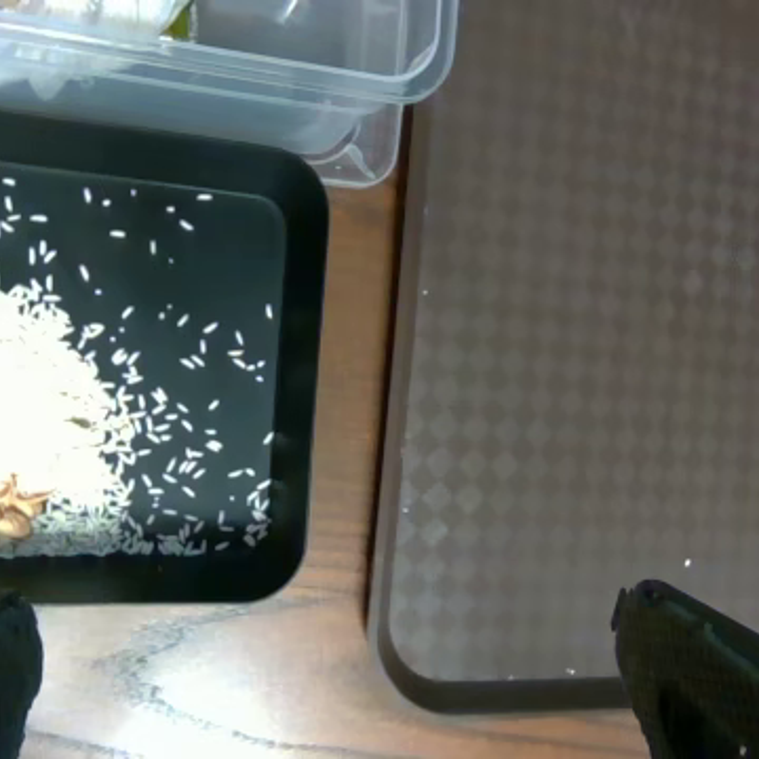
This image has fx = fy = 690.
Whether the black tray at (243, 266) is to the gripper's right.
no
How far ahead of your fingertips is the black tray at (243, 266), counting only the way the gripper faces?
23.6 centimetres
